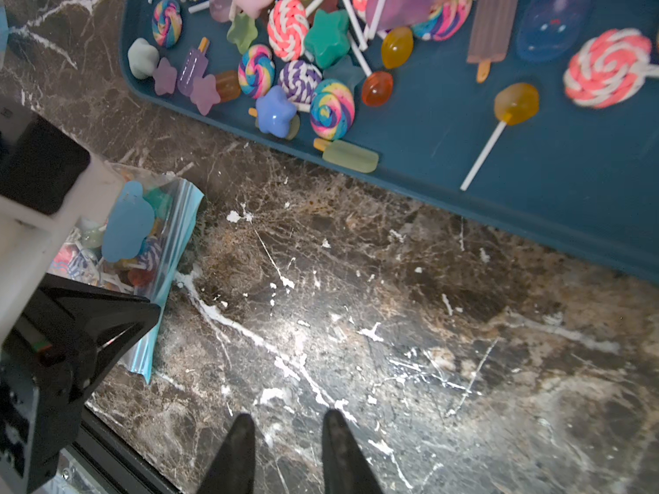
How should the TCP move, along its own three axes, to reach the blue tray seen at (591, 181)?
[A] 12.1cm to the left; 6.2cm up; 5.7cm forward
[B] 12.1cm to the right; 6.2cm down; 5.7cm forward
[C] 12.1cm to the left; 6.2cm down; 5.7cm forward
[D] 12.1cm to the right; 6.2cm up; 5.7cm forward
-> D
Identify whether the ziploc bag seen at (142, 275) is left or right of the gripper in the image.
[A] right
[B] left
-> B
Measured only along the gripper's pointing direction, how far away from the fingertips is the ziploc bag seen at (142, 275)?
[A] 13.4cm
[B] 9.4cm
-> A
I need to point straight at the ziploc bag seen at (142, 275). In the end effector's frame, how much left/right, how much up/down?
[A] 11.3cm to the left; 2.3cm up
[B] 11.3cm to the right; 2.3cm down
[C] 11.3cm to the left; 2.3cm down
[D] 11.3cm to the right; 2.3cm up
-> C
